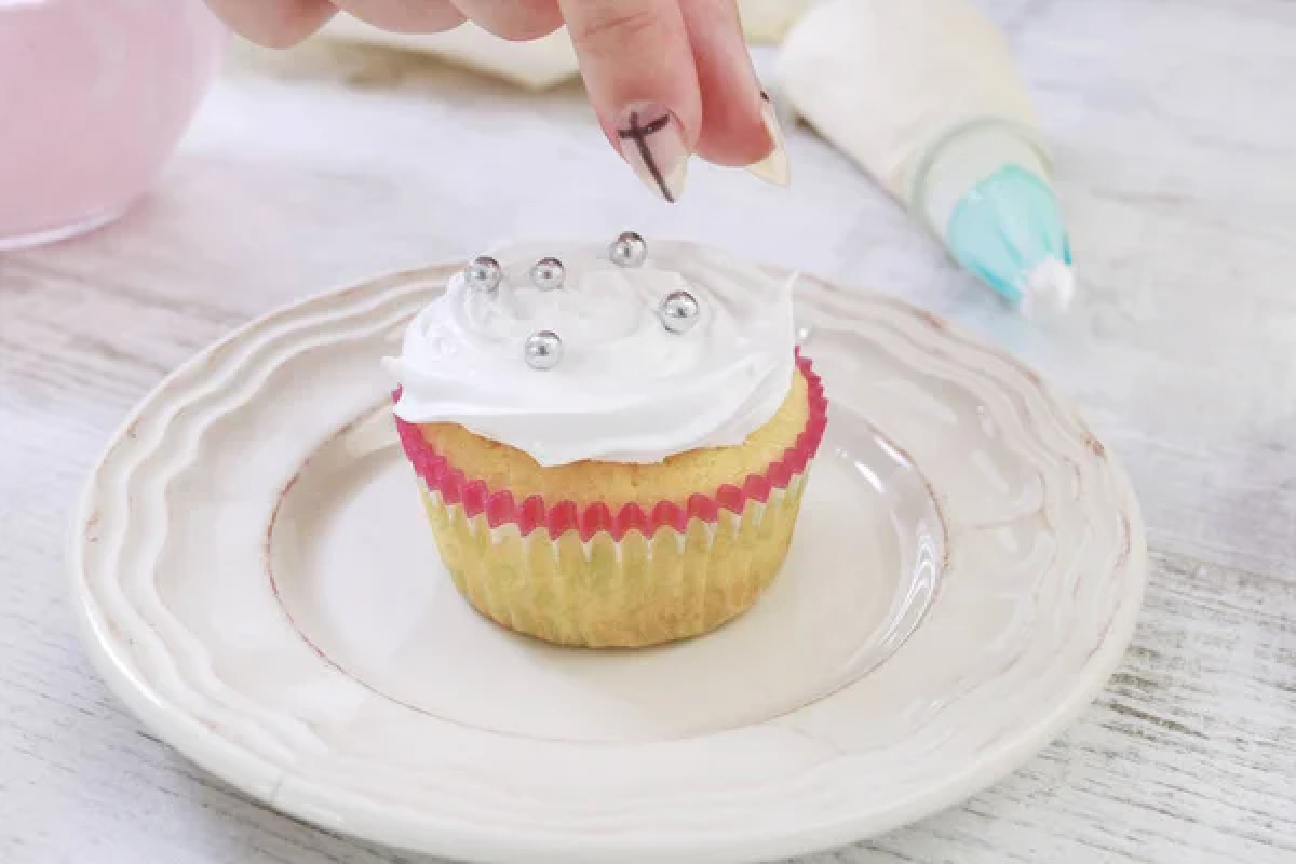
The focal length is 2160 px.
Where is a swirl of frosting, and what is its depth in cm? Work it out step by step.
Pixel: (603, 355)
Endpoints: (387, 363), (793, 346)
Span in pixels = √((793 − 387)² + (363 − 346)²) = 406 px
Physical span ≈ 6.6 cm
Depth = focal length × physical span ÷ span in pixels = 2160 × 6.6 ÷ 406 = 35.1 cm
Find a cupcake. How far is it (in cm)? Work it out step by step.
Pixel: (608, 437)
Endpoints: (405, 351), (793, 515)
Span in pixels = √((793 − 405)² + (515 − 351)²) = 421 px
Physical span ≈ 6.9 cm
Depth = focal length × physical span ÷ span in pixels = 2160 × 6.9 ÷ 421 = 35.4 cm
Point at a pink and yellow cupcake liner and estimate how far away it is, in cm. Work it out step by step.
Pixel: (618, 549)
Endpoints: (446, 558), (791, 536)
Span in pixels = √((791 − 446)² + (558 − 536)²) = 346 px
Physical span ≈ 5.7 cm
Depth = focal length × physical span ÷ span in pixels = 2160 × 5.7 ÷ 346 = 35.6 cm
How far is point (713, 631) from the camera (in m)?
0.361
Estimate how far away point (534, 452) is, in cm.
34.2
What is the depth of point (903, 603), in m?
0.361
